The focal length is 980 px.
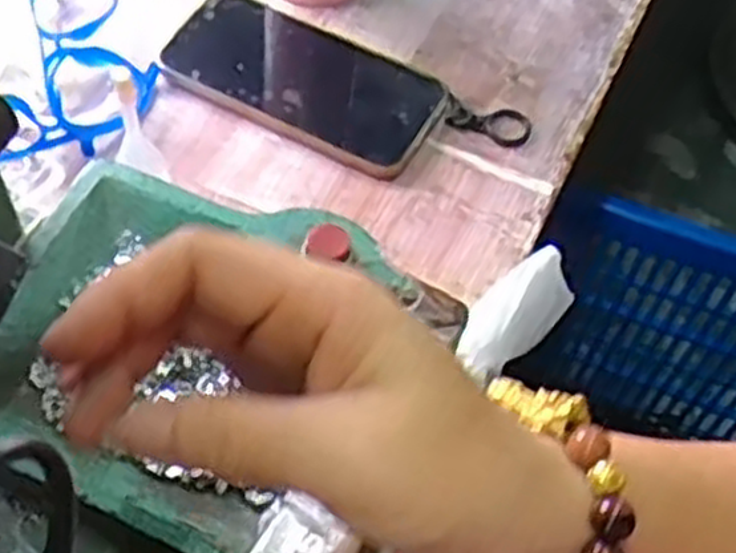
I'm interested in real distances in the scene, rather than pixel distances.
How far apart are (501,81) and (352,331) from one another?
14.99 inches

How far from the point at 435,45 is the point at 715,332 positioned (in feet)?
1.981

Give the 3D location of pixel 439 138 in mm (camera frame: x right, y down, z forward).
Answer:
(40, -78, 565)

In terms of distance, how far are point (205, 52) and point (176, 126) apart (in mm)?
53

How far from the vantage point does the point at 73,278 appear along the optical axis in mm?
424

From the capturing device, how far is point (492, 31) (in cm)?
62.0

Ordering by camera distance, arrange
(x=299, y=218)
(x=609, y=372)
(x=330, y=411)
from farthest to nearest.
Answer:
(x=609, y=372)
(x=299, y=218)
(x=330, y=411)

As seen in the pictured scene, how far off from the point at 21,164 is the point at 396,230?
0.676ft

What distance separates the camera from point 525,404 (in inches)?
11.44

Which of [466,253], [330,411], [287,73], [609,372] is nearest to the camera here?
[330,411]

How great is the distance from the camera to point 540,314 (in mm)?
513

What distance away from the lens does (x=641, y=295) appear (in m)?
1.065

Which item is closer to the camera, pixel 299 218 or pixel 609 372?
pixel 299 218

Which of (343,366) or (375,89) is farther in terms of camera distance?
(375,89)

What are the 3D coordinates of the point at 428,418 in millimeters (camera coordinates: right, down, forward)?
(15, 35, 242)

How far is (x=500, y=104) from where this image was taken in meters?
0.583

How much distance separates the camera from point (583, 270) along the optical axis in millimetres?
1073

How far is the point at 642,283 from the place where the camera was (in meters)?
1.046

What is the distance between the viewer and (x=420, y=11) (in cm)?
62.5

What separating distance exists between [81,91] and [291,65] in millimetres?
124

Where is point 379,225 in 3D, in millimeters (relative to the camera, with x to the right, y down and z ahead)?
(6, -27, 532)

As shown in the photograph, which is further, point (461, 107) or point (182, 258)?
point (461, 107)

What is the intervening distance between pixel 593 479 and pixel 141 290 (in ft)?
0.424
